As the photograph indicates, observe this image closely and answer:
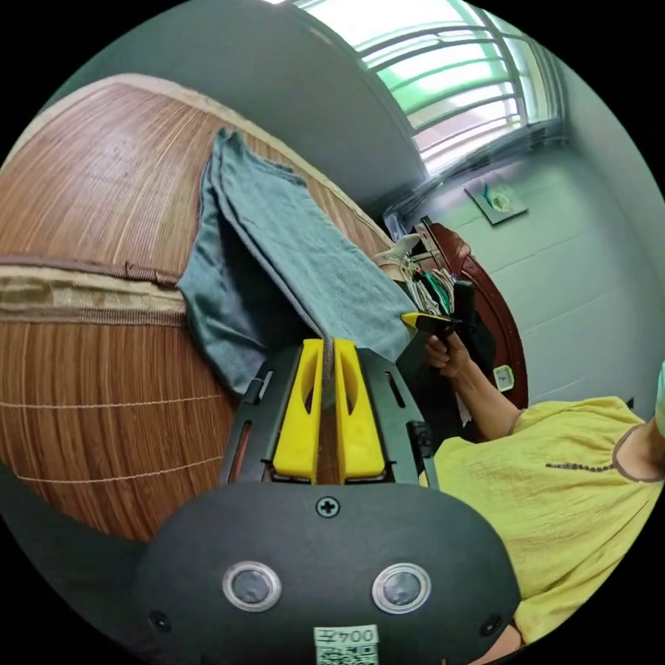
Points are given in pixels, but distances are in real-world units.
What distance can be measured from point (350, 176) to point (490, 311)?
1540 millimetres

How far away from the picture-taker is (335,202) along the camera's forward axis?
77.8cm

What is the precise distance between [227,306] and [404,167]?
6.616ft

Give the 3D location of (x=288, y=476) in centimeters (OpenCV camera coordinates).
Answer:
(-1.4, 4.7, 5.8)

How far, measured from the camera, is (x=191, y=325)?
180 millimetres

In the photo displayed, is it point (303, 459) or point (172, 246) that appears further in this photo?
point (172, 246)

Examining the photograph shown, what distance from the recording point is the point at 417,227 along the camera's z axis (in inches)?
68.35

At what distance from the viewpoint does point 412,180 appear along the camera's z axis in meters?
1.581

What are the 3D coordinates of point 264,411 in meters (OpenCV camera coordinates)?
(-0.027, 0.031, 0.075)

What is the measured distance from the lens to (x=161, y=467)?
0.387 ft

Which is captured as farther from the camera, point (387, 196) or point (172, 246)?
point (387, 196)

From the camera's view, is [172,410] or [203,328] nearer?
[172,410]

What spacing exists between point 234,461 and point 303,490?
28mm

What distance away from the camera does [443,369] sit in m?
0.402

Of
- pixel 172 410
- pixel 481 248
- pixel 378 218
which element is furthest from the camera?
pixel 378 218

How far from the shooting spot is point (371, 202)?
5.693 ft

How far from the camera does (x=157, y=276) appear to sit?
0.565 ft

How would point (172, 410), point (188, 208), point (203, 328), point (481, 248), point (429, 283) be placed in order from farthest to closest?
point (481, 248)
point (429, 283)
point (188, 208)
point (203, 328)
point (172, 410)

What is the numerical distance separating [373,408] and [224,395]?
0.575 feet

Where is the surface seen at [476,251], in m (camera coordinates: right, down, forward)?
(1.271, -0.729, 1.514)

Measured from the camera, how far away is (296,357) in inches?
4.12

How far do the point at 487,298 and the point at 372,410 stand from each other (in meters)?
1.826

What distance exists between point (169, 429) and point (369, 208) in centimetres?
216.8
